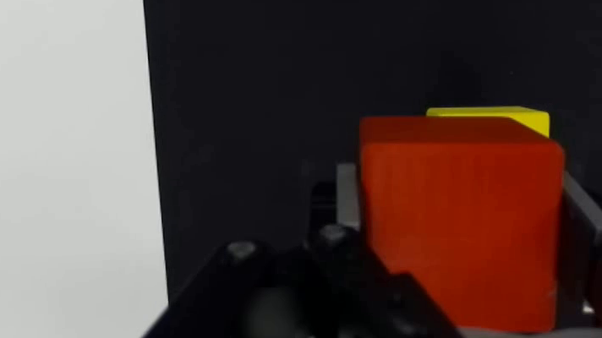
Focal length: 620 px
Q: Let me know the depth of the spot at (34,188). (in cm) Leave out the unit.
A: 41.9
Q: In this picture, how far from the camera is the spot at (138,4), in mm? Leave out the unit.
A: 378
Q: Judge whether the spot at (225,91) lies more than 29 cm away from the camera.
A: yes
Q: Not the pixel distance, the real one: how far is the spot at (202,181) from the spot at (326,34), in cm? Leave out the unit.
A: 12.3
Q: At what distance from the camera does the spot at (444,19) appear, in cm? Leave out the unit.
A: 35.5
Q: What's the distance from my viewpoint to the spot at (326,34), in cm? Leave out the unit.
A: 36.7
